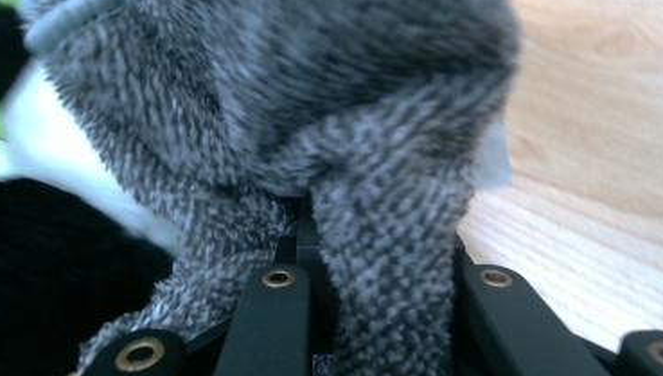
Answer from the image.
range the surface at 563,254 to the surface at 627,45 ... 9 cm
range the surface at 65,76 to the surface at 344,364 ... 9 cm
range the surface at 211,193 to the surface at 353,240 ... 5 cm
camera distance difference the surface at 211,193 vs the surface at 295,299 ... 3 cm
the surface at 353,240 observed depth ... 7 cm
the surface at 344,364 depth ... 7 cm
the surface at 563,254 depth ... 13 cm
